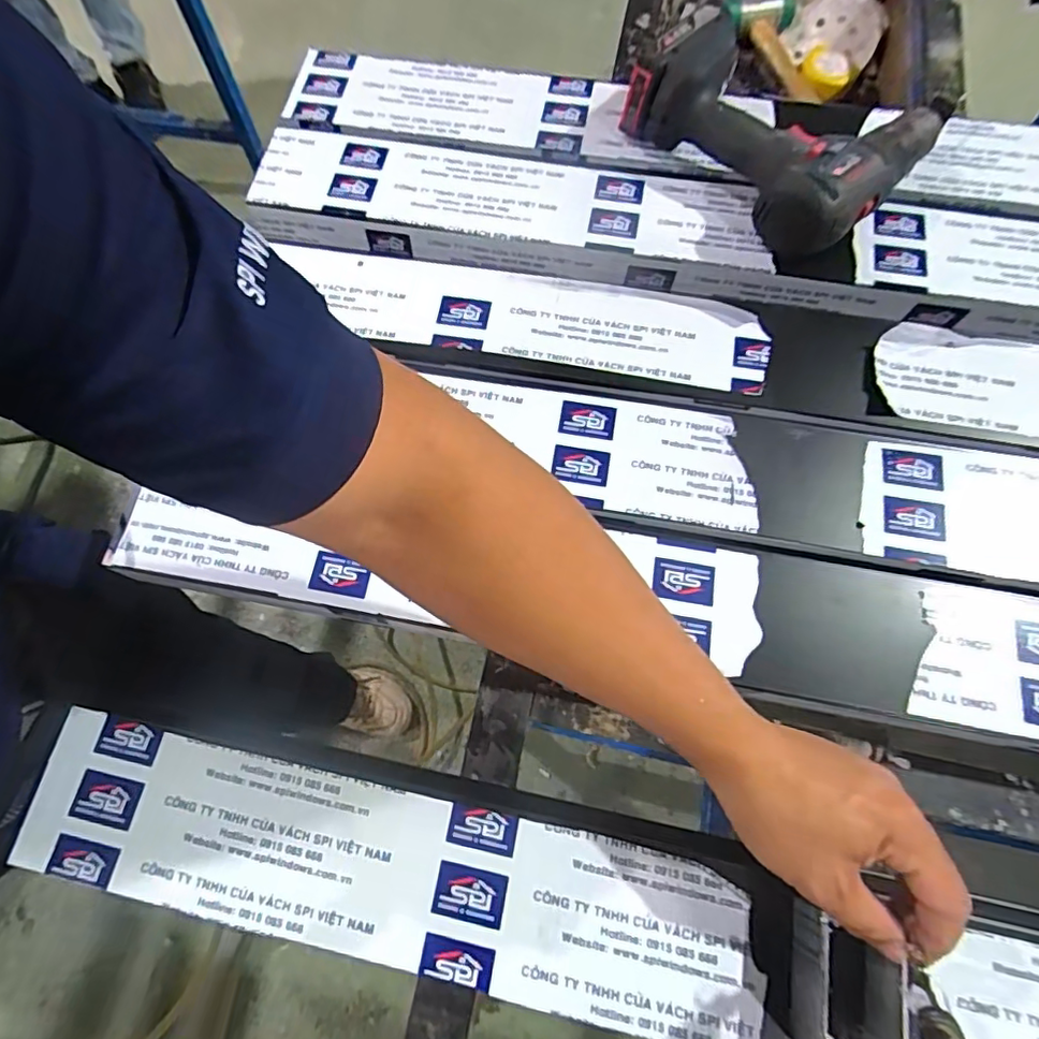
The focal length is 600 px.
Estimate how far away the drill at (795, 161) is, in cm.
52.5
